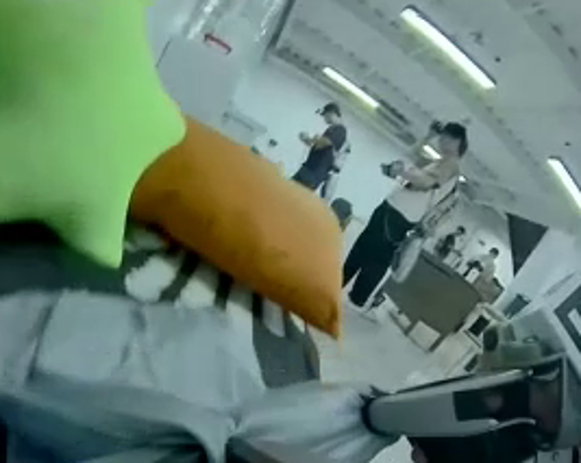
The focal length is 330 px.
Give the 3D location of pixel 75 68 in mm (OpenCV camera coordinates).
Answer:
(-190, -161, 251)

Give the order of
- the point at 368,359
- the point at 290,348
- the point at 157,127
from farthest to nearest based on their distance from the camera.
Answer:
the point at 368,359
the point at 290,348
the point at 157,127

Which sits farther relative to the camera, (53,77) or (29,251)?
(29,251)

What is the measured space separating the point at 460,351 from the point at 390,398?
381.7cm

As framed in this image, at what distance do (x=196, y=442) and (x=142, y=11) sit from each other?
16.72 inches

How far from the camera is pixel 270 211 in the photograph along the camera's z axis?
50.8 cm

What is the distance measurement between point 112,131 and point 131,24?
125mm

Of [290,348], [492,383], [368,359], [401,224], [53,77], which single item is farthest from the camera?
[401,224]

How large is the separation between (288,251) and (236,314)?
0.406 ft

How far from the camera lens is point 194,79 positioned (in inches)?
43.95

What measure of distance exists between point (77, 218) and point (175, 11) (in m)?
0.982

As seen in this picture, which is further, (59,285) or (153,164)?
(153,164)

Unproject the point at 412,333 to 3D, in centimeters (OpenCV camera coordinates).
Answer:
(134.4, 106.4, 343.8)

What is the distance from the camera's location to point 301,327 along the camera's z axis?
1.965 feet

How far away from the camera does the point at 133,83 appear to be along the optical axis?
317 millimetres

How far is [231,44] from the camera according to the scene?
1181 millimetres

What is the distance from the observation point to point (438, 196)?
2.775m

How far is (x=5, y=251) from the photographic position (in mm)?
258

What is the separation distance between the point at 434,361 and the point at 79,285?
3541 millimetres

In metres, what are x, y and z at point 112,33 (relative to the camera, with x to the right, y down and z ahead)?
(-0.170, -0.210, 0.281)

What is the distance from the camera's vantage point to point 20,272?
248mm

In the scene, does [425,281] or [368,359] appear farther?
[425,281]

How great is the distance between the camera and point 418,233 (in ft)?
9.428
